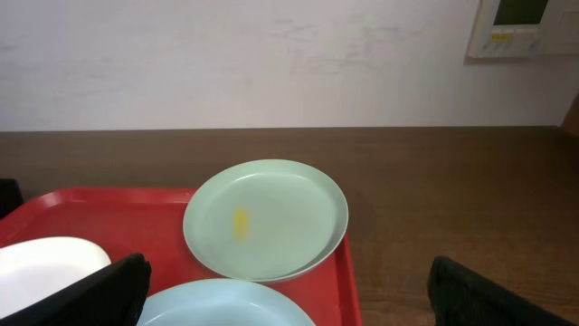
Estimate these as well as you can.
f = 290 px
What lateral offset separates the red tray at (100, 213) from the gripper's fingertips? No need to be exact. Left: 25 centimetres
Does the green plate at (267, 217) lie closer than 40 centimetres to the tips of the claw? Yes
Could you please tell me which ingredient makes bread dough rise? Yeast
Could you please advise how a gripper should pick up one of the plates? Grip it gently by the rim and keep it level while lifting.
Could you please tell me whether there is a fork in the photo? No, there is no fork in view.
How far forward until the jaws are level with the red tray at (100, 213)? No need to be exact. Roughly 25 centimetres
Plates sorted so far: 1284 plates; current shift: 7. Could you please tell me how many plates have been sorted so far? 1284 plates
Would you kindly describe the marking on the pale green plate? A small yellowish patch
